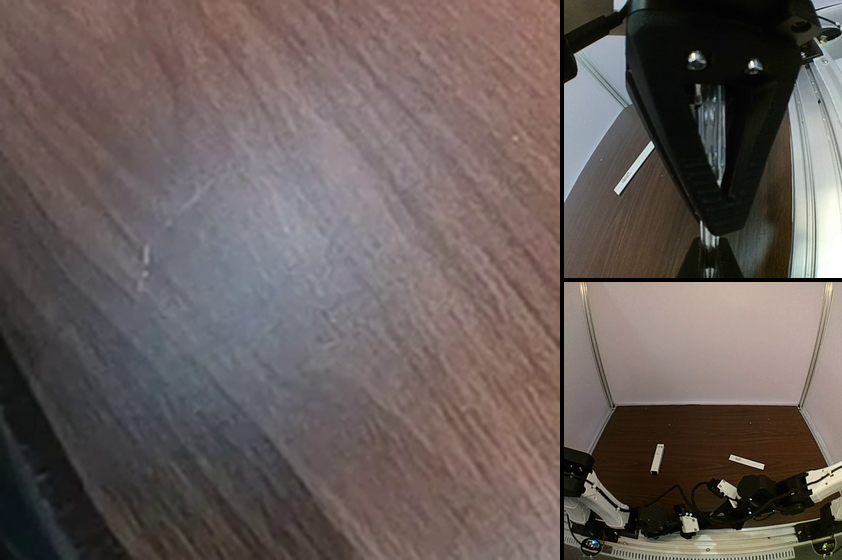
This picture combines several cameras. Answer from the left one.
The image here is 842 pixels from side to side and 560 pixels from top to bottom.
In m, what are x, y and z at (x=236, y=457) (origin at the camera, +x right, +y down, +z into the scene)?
(-0.009, 0.037, 0.195)

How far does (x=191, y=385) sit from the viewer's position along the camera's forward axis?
0.203 m

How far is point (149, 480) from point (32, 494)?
86 mm

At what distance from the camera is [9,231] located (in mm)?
229

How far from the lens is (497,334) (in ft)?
0.648

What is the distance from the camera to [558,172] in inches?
8.32

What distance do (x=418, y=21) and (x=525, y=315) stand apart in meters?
0.083

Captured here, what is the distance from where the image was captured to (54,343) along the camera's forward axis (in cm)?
21.3

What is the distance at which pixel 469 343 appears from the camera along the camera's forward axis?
0.197 m

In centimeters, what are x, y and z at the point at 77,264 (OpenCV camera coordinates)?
(-4.8, -0.4, 22.1)

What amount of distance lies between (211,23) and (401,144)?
63mm

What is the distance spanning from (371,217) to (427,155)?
21 mm

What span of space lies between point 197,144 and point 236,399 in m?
0.066

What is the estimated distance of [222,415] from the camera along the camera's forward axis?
0.653 feet

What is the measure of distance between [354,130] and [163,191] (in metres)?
0.048

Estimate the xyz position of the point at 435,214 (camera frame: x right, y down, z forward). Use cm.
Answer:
(3.5, -1.5, 21.2)

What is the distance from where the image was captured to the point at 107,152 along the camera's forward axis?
0.768ft

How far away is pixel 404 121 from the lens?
0.734 ft
